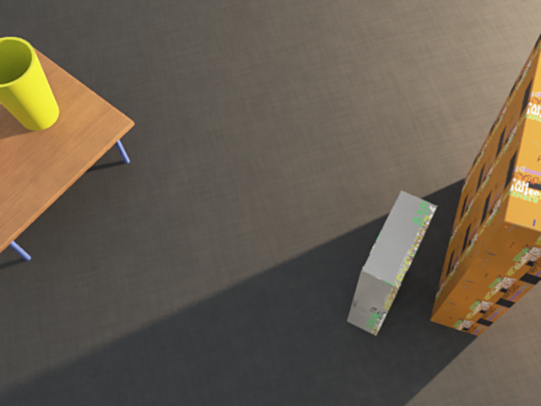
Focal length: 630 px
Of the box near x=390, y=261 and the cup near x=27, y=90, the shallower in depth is the box.
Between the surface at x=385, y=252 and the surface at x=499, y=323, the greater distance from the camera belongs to the surface at x=499, y=323.
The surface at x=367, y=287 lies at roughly 60 centimeters from the camera.
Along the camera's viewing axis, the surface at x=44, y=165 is 74 centimeters out.
